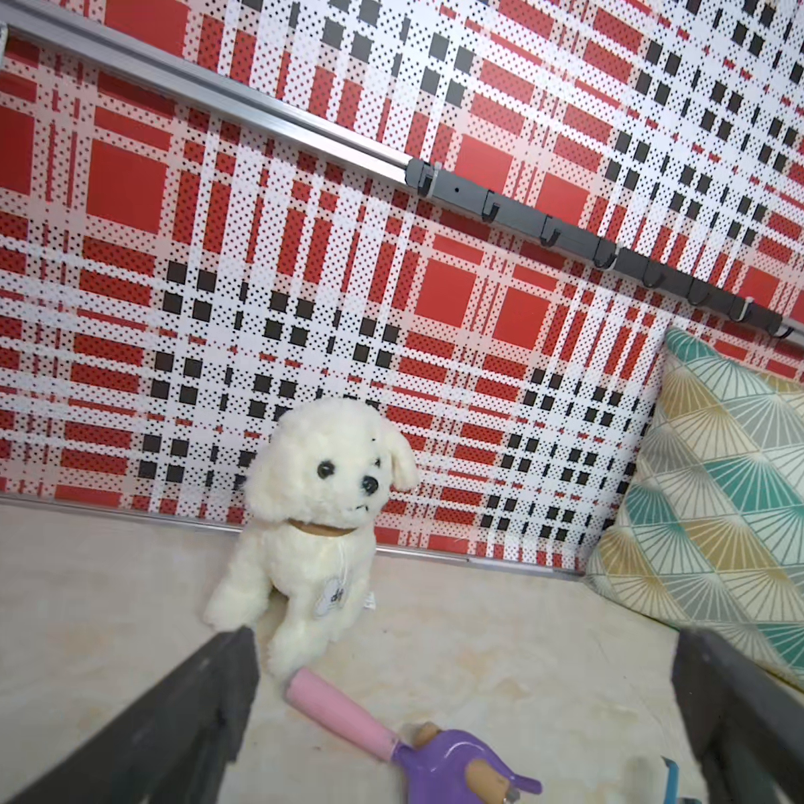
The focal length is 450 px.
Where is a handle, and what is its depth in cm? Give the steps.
Pixel: (314, 696)
Endpoints: (290, 681), (393, 750)
Apparent size = √((393 - 290)² + (750 - 681)²) = 124 px
Real size ≈ 9.8 cm
Depth = focal length · real size / apparent size = 450 · 9.8 / 124 = 35.6 cm
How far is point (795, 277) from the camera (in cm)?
73.0
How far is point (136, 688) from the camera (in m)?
0.349
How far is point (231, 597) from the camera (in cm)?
42.4
